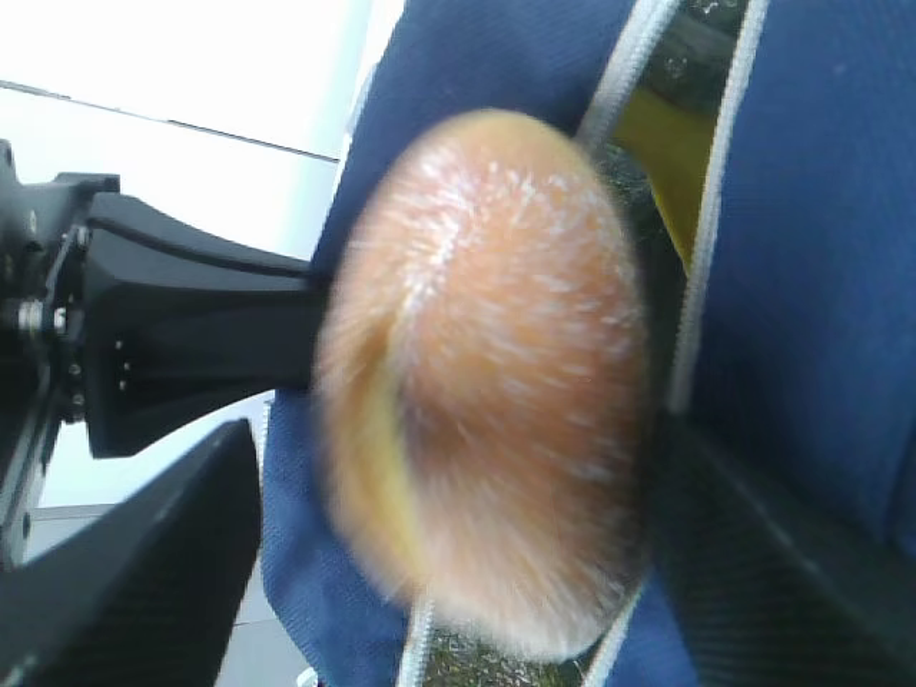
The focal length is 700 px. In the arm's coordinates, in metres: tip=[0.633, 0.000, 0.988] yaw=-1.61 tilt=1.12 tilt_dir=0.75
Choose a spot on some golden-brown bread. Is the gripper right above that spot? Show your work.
Golden-brown bread: at (481, 357)
Where the gripper would land: (454, 464)
Gap right in the picture ≈ 0.011 m
Gap up in the picture ≈ 0.016 m
Picture right, in the arm's axes = (cos(yaw), sin(yaw)) = (cos(-1.61), sin(-1.61)) = (-0.039, -0.999)
Picture up, in the arm's axes = (-sin(yaw), cos(yaw)) = (0.999, -0.039)
Move = gap right × picture right + gap up × picture up = 0.011 × (-0.039, -0.999) + 0.016 × (0.999, -0.039) = (0.016, -0.012) m
Goal = tip + move = (0.633, 0.000) + (0.016, -0.012) = (0.649, -0.012) m
Distance to move = √(0.016² + (-0.012)²) = 0.02000 m
Lined up (within 0.02 m)? 0.02000 ≥ 0.02, so no
